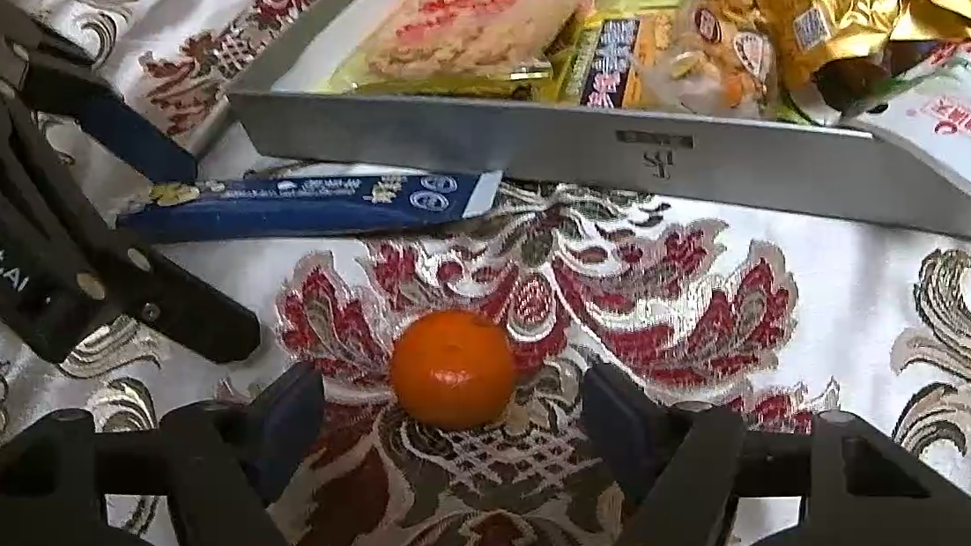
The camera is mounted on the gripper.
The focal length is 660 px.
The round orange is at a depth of 17.2 centimeters.
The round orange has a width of 3.5 centimeters.
